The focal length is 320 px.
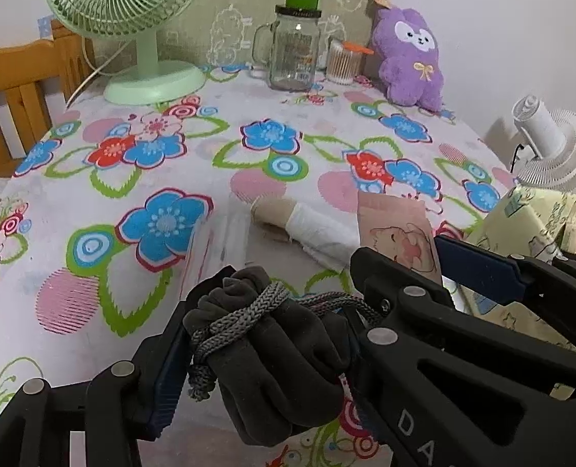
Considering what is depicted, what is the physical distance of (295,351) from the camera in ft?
0.297

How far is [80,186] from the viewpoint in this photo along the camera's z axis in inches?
10.44

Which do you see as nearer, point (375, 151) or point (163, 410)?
point (163, 410)

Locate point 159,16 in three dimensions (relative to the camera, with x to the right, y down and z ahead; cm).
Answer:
(-15.6, -27.4, 30.4)

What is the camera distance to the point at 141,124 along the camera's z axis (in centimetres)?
35.7

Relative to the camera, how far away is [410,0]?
0.480 m

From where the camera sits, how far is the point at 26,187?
0.256m

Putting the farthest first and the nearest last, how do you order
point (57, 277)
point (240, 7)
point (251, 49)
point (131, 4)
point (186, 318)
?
point (251, 49) > point (240, 7) > point (131, 4) > point (57, 277) > point (186, 318)

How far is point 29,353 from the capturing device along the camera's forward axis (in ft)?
0.492

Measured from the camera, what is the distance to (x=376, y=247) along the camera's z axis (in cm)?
13.4

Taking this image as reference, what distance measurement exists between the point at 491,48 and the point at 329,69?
0.458m

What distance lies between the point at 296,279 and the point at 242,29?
504mm

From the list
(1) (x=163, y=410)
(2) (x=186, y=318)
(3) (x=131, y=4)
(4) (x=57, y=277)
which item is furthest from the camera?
(3) (x=131, y=4)

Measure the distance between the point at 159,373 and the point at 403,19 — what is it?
64.8 cm

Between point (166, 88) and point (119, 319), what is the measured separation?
35.8 centimetres

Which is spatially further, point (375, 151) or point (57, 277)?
point (375, 151)

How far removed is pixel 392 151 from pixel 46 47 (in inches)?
24.90

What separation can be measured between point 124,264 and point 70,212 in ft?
0.300

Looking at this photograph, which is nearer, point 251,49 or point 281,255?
point 281,255

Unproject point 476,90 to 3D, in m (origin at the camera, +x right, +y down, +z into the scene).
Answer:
(0.495, -0.363, 0.649)

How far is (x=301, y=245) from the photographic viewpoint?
247mm

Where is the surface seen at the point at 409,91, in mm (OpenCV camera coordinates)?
(214, -245, 482)

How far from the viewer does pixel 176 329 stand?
0.091 meters
